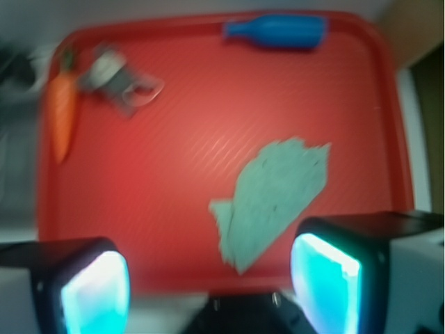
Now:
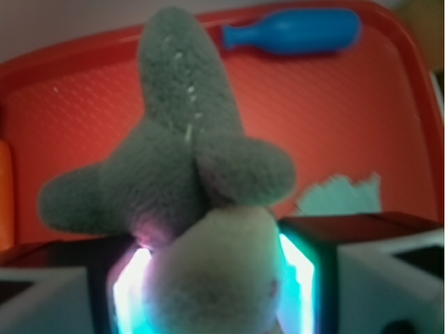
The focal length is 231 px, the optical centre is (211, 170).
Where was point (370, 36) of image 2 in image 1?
[345, 42]
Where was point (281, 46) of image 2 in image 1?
[266, 39]
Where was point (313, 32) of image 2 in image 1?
[291, 31]
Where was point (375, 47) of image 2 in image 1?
[347, 51]
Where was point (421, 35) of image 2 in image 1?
[388, 42]
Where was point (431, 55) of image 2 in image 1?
[395, 58]
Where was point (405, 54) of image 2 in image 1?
[374, 58]
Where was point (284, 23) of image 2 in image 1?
[270, 23]
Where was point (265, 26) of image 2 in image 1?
[256, 24]
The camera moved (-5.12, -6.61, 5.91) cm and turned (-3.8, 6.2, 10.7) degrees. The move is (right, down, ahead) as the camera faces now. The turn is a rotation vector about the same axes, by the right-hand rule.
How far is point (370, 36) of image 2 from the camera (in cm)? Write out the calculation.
Same point in image 1: (345, 42)
Lens distortion: too large to triangulate
Estimated depth ≈ 19.8 cm
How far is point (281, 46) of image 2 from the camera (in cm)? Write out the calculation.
Same point in image 1: (266, 39)
Lens distortion: small
Without the rotation = (266, 39) rotated by (3.8, -6.2, -10.7) degrees = (215, 14)
Disparity in x = 215 − 281 = -66 px
Pixels from centre = 215 − 211 = 4 px
Depth = (focal length × move right − pixels from centre × move ahead) / disparity = (231 × (-5.12) − 4 × 5.91) / (-66) = (-1182.72 − 23.64) / (-66) = -1206.36 / (-66) = 18.3 cm
